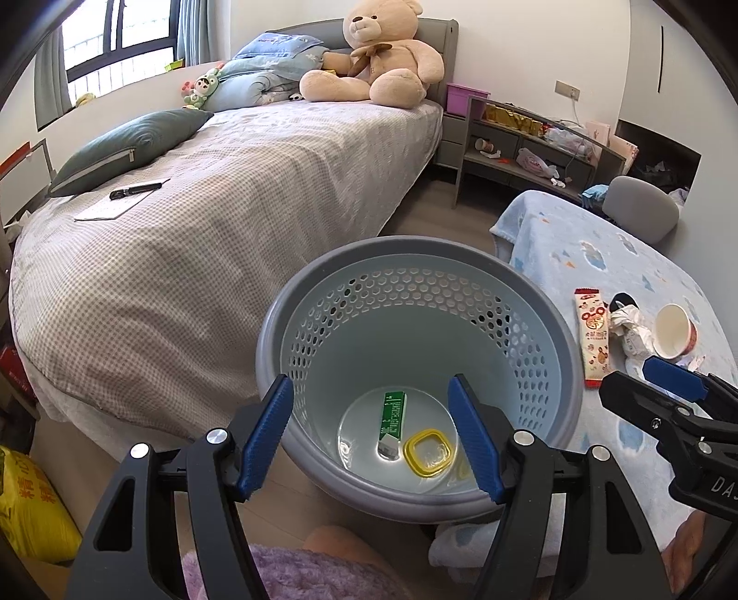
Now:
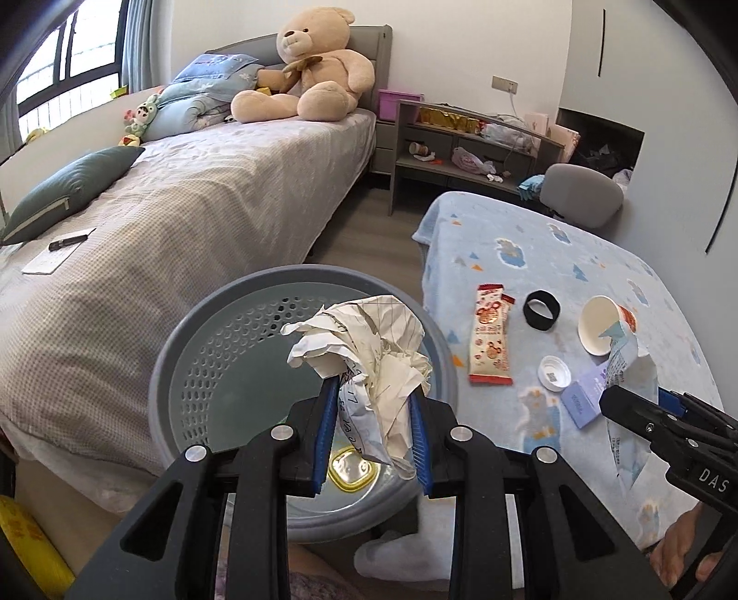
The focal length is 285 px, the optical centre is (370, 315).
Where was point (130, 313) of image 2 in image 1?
[209, 268]
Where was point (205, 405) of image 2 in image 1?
[304, 373]
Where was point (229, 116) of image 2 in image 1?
[295, 94]
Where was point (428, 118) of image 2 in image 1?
[493, 116]
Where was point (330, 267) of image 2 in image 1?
[453, 243]
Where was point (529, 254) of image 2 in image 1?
[607, 259]
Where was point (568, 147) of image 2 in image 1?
[627, 159]
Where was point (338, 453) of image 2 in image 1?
[418, 436]
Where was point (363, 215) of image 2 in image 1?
[427, 205]
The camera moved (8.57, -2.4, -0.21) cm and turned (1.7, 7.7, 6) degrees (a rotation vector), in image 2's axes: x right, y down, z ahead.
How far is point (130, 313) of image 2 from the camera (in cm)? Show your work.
Same point in image 1: (209, 268)
Lens distortion: too large to triangulate
Estimated depth: about 29.3 cm
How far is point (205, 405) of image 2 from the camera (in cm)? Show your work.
Same point in image 1: (304, 373)
Lens distortion: too large to triangulate
Estimated depth: about 25.8 cm
